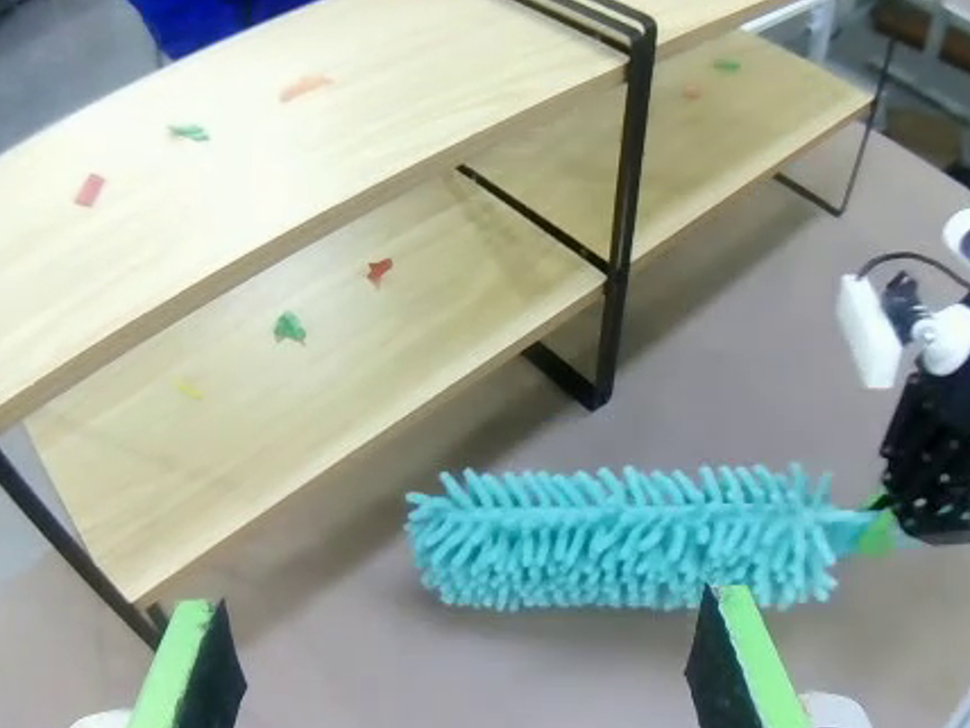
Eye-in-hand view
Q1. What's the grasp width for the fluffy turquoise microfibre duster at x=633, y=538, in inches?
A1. Somewhere near 3.4 inches.

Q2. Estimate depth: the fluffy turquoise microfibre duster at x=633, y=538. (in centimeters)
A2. Somewhere near 49.1 centimeters.

